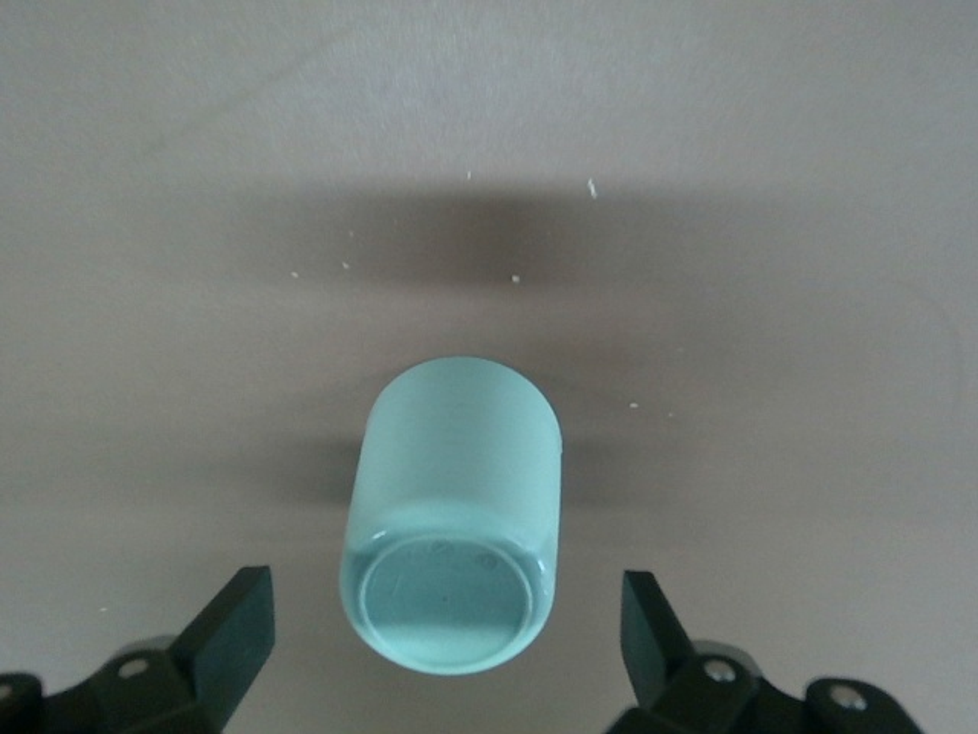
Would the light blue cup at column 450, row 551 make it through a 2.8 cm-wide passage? No.
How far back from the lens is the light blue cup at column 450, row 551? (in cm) 14.4 cm.
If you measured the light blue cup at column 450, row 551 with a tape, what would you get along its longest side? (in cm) 10.4 cm.
